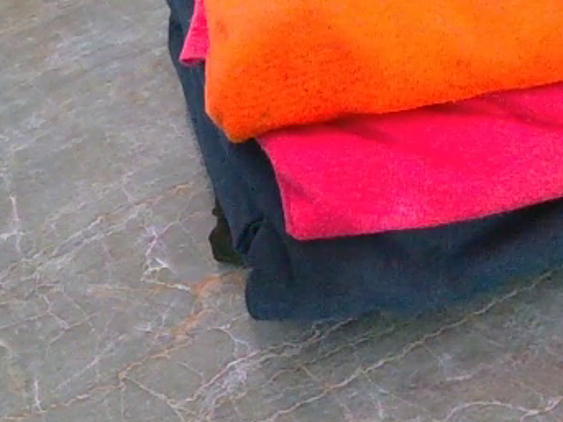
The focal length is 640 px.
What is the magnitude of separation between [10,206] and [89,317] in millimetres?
71

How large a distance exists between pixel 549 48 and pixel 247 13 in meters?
0.07

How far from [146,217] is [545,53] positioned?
0.482 ft

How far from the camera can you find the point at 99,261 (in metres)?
0.23

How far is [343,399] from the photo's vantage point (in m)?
0.18

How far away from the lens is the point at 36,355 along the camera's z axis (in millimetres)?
198

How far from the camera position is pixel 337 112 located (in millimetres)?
157

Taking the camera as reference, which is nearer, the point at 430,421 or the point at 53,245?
the point at 430,421

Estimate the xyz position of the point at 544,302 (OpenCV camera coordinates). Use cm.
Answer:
(8.1, 2.8, 19.4)

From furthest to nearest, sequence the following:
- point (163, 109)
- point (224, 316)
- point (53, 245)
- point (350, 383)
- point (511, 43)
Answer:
1. point (163, 109)
2. point (53, 245)
3. point (224, 316)
4. point (350, 383)
5. point (511, 43)

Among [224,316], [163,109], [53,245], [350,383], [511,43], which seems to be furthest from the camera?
[163,109]

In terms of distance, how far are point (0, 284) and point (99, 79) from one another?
0.13m

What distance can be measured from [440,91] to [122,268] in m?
0.12

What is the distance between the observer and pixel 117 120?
0.29 metres

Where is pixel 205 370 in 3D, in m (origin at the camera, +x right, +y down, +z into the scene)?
(-0.022, 0.047, 0.188)

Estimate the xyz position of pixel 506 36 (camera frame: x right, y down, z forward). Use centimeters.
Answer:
(5.2, -4.0, 15.0)

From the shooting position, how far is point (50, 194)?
254 mm

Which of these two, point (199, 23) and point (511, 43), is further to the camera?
point (199, 23)

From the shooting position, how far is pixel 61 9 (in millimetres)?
372

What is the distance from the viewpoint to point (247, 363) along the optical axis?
7.42 inches

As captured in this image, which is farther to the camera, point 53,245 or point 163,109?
point 163,109

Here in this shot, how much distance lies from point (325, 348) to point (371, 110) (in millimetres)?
73

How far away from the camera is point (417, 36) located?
151 millimetres
